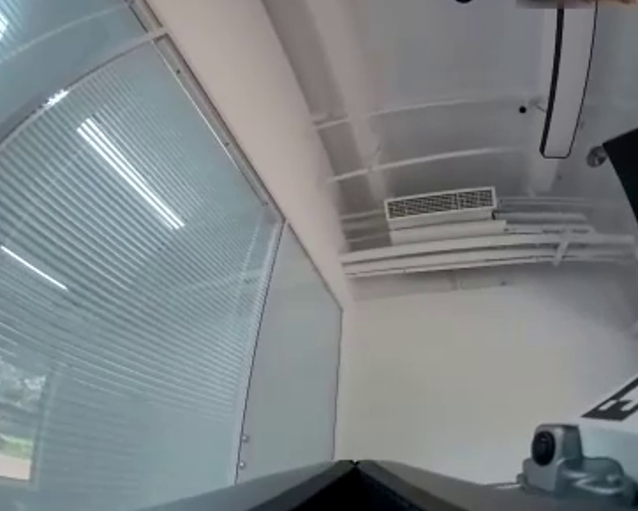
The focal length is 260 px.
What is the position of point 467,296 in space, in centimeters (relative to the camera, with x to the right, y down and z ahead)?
(161.9, 40.0, 261.1)

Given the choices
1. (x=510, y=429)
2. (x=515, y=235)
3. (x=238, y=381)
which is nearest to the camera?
(x=238, y=381)

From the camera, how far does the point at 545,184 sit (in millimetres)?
2216

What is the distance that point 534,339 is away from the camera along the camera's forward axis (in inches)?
82.39

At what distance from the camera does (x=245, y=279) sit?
1.313 meters

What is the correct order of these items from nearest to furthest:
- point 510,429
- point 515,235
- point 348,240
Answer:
point 510,429 < point 515,235 < point 348,240

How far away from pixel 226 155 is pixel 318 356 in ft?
4.920

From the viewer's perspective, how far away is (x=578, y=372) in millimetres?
1728

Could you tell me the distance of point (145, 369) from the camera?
72.0 centimetres

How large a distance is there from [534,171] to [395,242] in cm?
159.9

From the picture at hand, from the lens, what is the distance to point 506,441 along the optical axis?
1623 millimetres

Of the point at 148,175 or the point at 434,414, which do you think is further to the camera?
the point at 434,414

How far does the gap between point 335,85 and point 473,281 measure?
94.03 inches

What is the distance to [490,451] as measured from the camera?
5.298 feet

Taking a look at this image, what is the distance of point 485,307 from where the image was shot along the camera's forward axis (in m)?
2.478

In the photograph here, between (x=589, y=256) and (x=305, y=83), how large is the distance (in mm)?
3151

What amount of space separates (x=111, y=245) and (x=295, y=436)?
1434mm

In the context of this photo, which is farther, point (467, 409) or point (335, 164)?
point (335, 164)

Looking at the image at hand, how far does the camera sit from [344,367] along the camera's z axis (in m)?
2.461

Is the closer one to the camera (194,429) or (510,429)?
(194,429)

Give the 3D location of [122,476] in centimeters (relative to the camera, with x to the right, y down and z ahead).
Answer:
(-59.9, 59.2, 51.1)

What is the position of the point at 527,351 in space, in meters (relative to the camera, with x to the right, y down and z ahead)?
(2.071, 0.861, 2.046)

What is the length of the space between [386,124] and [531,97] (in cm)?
126.4
